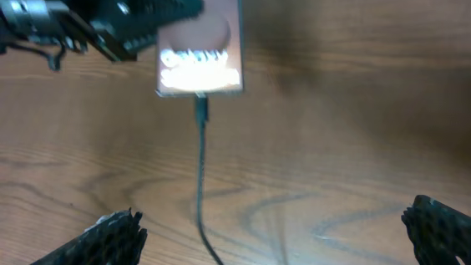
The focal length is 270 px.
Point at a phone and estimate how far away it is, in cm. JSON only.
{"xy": [199, 54], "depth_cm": 23.8}
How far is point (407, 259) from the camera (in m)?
0.295
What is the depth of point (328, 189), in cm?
34.4
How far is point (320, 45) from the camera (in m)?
0.418
